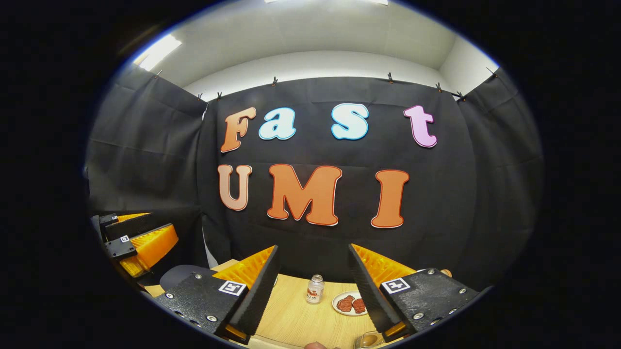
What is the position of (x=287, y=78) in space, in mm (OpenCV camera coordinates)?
(-171, -816, 902)

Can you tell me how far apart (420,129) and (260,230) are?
1081 mm

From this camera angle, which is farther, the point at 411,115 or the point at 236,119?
the point at 236,119

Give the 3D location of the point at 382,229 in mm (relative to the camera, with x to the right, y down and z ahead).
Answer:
(334, 276, 643)

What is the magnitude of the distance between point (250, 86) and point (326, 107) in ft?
2.386

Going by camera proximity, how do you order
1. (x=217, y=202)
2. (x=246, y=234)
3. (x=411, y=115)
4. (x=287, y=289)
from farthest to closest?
(x=217, y=202) → (x=246, y=234) → (x=411, y=115) → (x=287, y=289)

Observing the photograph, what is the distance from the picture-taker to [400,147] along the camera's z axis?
0.658 m

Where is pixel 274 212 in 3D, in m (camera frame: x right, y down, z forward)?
(-0.193, 0.204, 0.775)

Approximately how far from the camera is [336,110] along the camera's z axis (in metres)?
0.746

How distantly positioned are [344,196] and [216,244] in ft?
3.561

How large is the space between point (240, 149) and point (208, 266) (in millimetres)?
1130

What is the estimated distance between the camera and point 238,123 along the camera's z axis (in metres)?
0.899

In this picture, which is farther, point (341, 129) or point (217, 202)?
point (217, 202)

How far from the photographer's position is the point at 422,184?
24.22 inches

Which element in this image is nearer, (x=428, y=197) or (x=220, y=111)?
(x=428, y=197)

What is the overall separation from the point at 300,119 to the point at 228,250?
1.178 metres

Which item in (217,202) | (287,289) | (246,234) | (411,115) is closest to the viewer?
(287,289)

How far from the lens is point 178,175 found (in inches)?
31.58

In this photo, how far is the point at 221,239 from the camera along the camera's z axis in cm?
96.5

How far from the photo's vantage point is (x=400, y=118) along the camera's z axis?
0.666 m

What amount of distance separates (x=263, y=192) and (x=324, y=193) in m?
0.331

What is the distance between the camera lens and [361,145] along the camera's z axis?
2.310ft

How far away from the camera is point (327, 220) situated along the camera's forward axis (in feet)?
2.313
